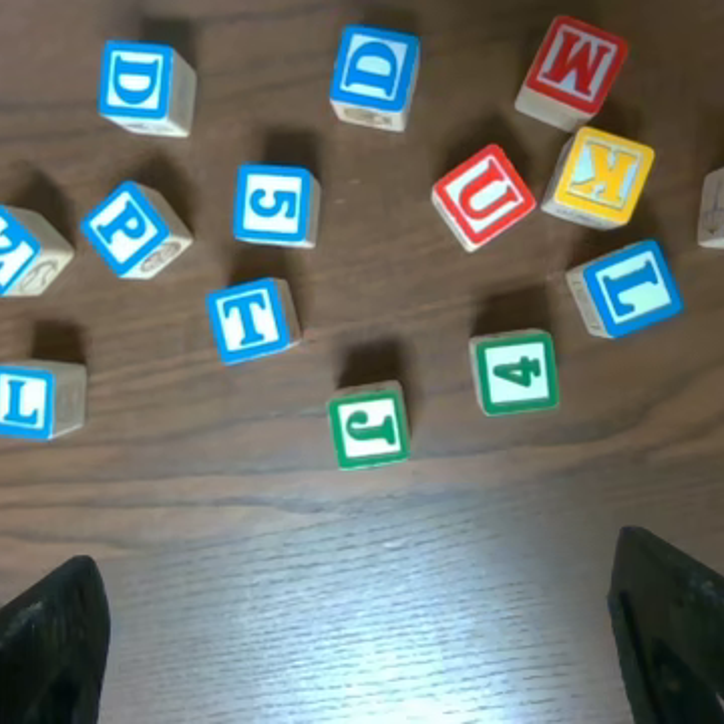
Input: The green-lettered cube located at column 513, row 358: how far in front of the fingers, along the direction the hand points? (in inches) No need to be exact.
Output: Still 6in.
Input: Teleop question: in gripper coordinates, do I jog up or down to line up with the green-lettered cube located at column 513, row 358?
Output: To aim directly at the green-lettered cube located at column 513, row 358, the end effector must shift, in its own frame, down.
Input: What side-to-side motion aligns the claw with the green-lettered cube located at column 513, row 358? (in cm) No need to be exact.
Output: 7cm to the right to line up with the green-lettered cube located at column 513, row 358.
